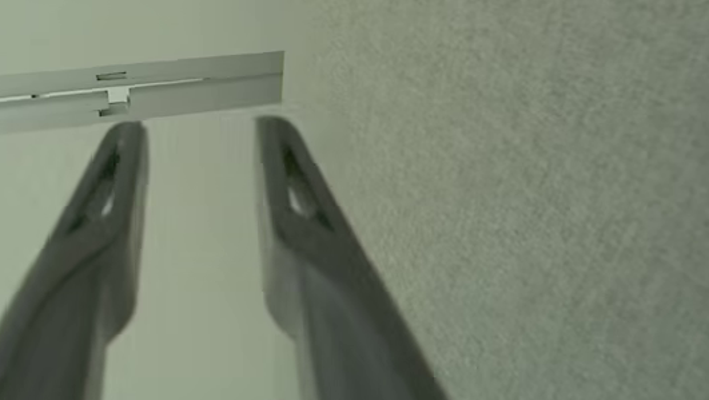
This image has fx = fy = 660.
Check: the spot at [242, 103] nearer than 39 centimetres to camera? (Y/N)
N.
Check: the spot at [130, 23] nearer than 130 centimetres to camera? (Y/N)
Y.
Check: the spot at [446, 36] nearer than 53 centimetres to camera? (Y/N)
Y.
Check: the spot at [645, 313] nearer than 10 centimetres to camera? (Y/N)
N.
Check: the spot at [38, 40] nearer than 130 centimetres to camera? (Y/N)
Y.
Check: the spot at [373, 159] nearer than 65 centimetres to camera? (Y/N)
Y.
